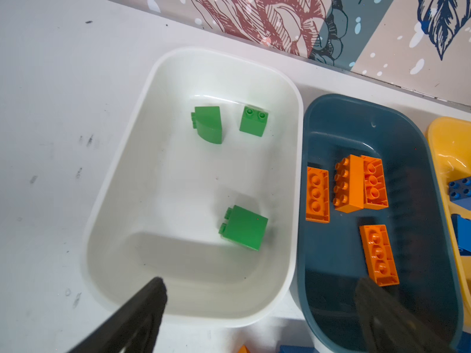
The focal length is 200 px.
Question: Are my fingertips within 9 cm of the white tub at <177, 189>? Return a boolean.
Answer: false

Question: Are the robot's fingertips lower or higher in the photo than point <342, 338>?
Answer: higher

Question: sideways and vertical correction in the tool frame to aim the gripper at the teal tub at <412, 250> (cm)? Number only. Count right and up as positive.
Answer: [18.3, -9.5]

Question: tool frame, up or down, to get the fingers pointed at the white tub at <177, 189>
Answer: down

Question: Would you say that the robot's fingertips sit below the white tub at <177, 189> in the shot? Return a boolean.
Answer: true

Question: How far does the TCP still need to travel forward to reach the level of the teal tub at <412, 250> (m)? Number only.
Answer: 0.107

